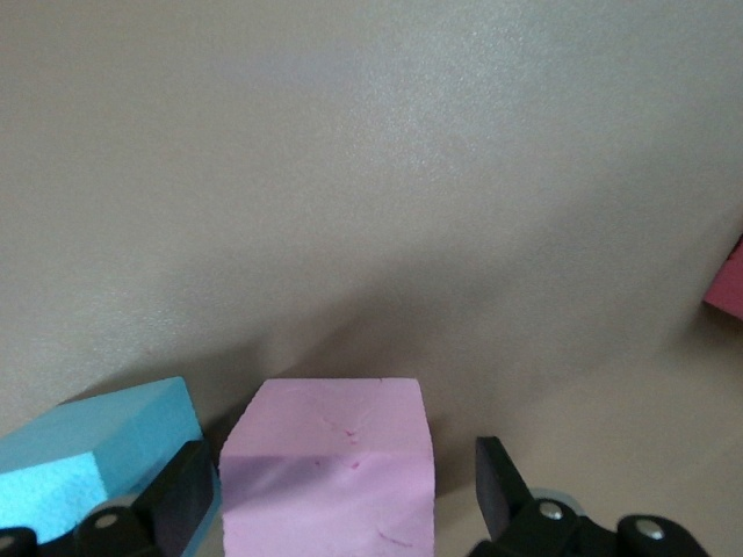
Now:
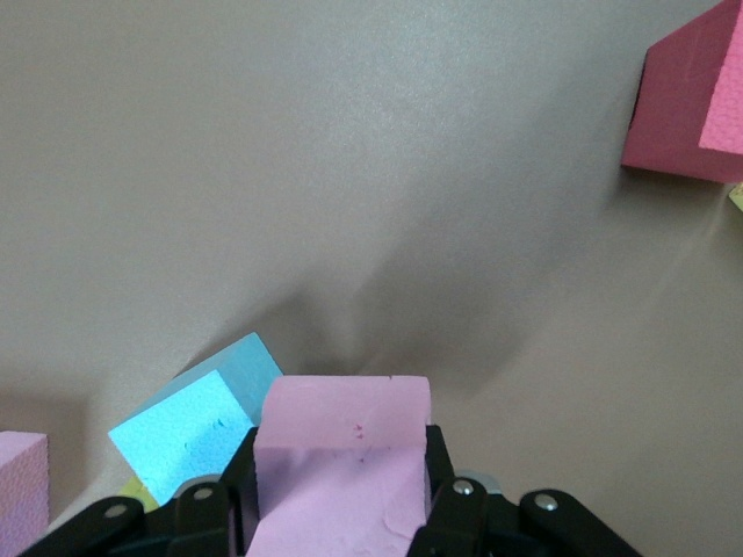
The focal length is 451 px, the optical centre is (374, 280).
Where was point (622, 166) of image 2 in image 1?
[705, 304]
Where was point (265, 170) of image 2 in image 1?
[253, 175]
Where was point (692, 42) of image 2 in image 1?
out of view
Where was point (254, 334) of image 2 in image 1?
[179, 379]
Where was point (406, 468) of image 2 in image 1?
moved
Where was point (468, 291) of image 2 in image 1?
[467, 402]
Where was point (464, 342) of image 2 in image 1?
[444, 462]
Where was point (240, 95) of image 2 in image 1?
[249, 69]
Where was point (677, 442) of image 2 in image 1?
out of view
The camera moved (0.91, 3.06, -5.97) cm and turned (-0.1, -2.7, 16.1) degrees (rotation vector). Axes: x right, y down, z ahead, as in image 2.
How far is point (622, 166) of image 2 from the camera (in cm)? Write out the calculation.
In image 1: (705, 304)
Lens distortion: small
With the camera's turn undone = (705, 304) rotated by (0.1, 2.7, -16.1) degrees = (732, 205)
Disparity in x = 732 - 622 = 110 px
Pixels from centre = 732 - 374 = 358 px
Depth = (focal length * move right - pixels from centre * move ahead) / disparity = (451 * 0.91 - 358 * (-5.97)) / 110 = (410.41 - (-2137.26)) / 110 = 2547.67 / 110 = 23.2 cm
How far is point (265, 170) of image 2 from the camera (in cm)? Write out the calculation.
In image 1: (253, 175)
Lens distortion: small
With the camera's turn undone = (253, 175) rotated by (0.1, 2.7, -16.1) degrees = (251, 210)
Disparity in y = 210 - 170 = 40 px
Pixels from centre = 210 - 280 = -70 px
Depth = (focal length * move down - pixels from centre * move ahead) / disparity = (451 * 3.06 - (-70) * (-5.97)) / 40 = (1380.06 - 417.9) / 40 = 962.16 / 40 = 24.1 cm
